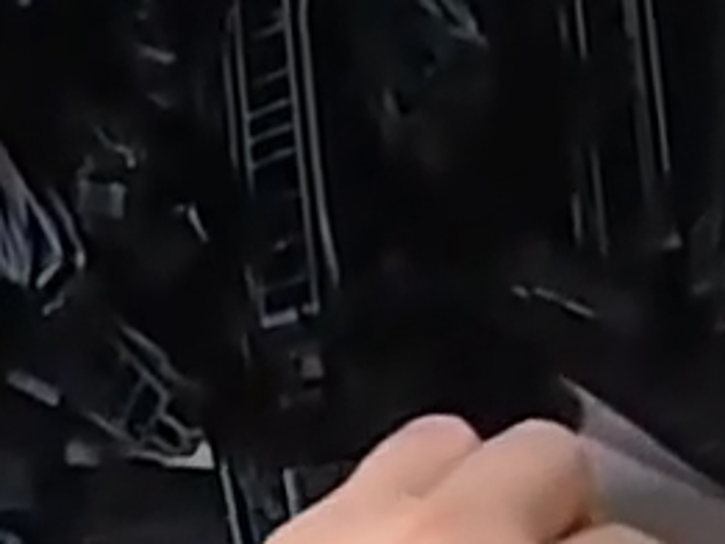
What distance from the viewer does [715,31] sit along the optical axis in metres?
0.354

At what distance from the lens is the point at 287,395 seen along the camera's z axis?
0.314m

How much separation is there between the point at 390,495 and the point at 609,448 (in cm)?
9.4

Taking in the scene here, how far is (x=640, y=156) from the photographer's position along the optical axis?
1.136 ft

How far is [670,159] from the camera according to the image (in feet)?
1.142

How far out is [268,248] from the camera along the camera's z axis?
31.6 cm

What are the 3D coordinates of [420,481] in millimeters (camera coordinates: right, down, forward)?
(9, 33, 277)

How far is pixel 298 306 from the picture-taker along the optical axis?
12.02 inches

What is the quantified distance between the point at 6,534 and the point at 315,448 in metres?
0.057

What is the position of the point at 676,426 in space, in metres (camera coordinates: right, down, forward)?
(0.060, 0.030, 0.342)

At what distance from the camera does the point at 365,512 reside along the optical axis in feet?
0.888

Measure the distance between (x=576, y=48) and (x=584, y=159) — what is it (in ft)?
0.070

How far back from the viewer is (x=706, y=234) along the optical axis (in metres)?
0.348

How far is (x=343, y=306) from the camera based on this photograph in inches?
12.19

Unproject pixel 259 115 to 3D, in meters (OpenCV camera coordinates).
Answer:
(-0.019, -0.029, 0.322)
